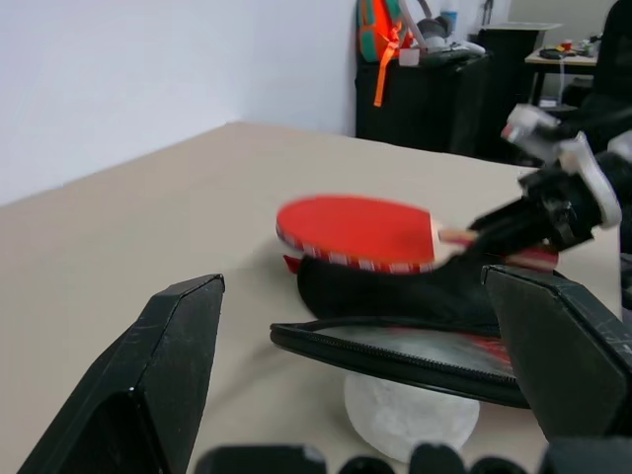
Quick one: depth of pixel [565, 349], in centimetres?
7.2

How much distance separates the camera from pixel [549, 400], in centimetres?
7.6

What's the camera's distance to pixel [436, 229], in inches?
14.8

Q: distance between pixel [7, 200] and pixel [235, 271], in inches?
15.7

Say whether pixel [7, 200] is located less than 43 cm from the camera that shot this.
No

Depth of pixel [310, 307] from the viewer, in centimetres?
34.9

